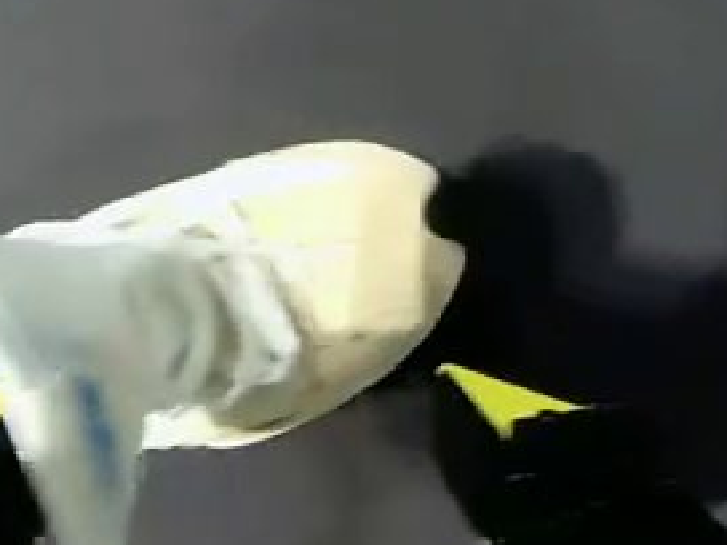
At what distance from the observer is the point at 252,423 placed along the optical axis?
16.7cm

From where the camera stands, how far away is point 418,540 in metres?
0.239

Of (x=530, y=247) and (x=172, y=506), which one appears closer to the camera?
(x=530, y=247)

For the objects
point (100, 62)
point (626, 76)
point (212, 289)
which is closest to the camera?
point (212, 289)

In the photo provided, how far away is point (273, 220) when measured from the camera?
0.167 m

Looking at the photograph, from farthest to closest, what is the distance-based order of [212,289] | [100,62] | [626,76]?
[100,62] > [626,76] > [212,289]

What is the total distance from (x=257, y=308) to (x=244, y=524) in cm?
14.7

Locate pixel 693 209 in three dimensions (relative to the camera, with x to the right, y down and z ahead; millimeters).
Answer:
(144, -20, 213)

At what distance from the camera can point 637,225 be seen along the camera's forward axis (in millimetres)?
217

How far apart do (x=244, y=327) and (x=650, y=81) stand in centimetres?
19.2

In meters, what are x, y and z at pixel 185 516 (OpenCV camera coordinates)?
(-0.082, 0.127, 0.255)

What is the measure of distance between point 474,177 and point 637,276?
8.3 cm

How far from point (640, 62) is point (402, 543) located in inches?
9.23

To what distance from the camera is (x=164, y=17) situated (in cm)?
24.0

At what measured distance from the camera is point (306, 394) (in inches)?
6.67

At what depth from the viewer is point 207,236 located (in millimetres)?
164

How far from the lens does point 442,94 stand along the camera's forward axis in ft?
0.738

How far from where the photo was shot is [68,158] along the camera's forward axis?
25.3 centimetres

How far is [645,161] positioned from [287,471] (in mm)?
205

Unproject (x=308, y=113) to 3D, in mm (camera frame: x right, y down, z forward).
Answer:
(-23, -68, 234)

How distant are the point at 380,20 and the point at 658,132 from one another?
0.131m

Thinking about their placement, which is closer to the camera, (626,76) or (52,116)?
(626,76)

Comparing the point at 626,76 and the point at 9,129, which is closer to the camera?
the point at 626,76
